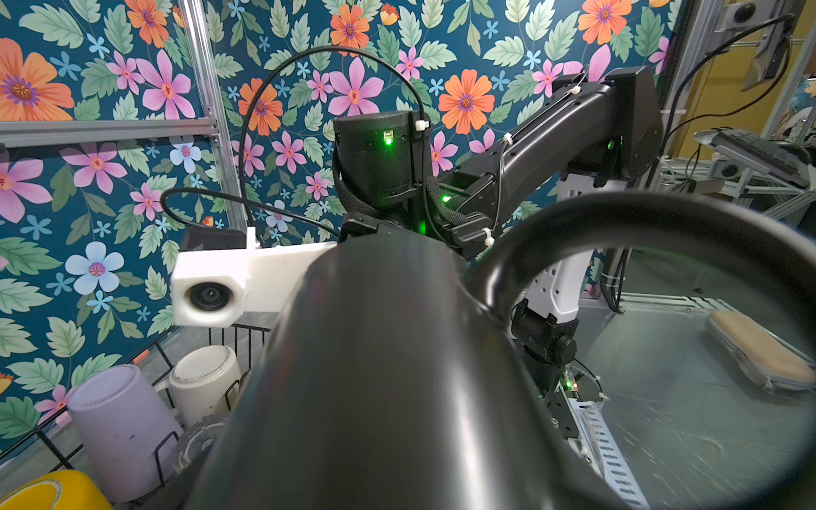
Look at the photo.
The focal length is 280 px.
the white mug at pixel (205,374) L-R distance from jaws - 251 mm left
finger alignment to the yellow mug at pixel (63,489) - 292 mm left, 200 mm down
axial distance tip to the white mug at pixel (205,374) - 224 mm
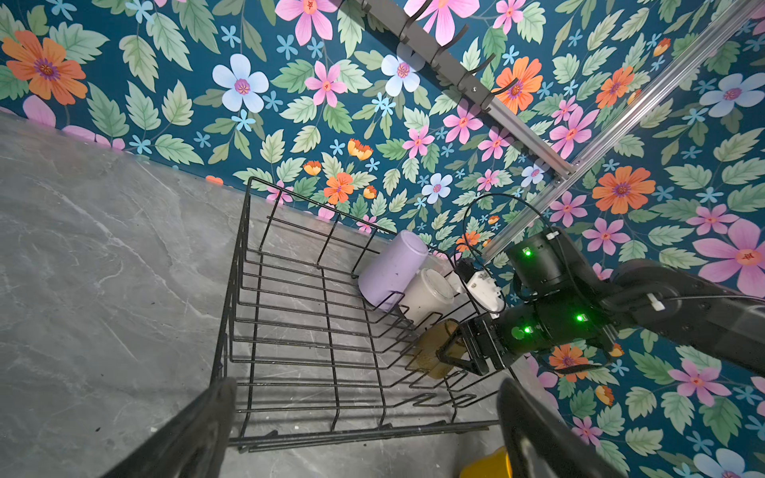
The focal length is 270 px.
the lavender tumbler L-R distance from jaws - 39 mm right
axial distance tip to the lavender tumbler - 335 mm
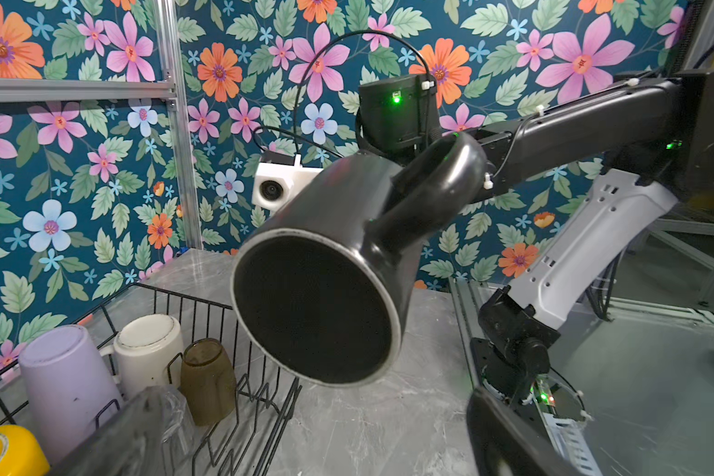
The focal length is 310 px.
the lettered mug at pixel (66,374) L-R distance from jaws - 261 mm left
axial distance tip to the white mug at pixel (146,346) - 236 mm
